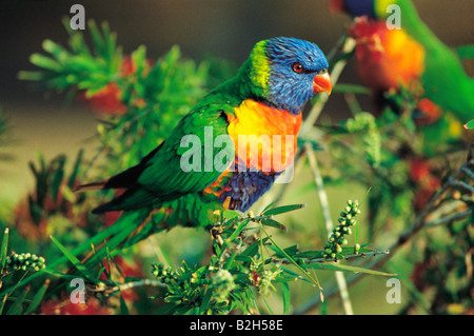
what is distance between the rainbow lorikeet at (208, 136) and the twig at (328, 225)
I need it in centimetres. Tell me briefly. The distance separating the rainbow lorikeet at (208, 136) and the twig at (328, 225) is roughly 11.8 centimeters.
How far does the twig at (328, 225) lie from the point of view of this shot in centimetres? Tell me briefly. The twig at (328, 225) sits 46.2 centimeters from the camera.
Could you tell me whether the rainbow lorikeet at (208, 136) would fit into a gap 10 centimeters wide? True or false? True
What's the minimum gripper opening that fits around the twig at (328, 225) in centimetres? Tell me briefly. Side to side, the width of the twig at (328, 225) is about 0.5 centimeters.
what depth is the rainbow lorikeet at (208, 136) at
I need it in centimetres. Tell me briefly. Along the camera's viewing axis, the rainbow lorikeet at (208, 136) is 42.3 centimeters out.
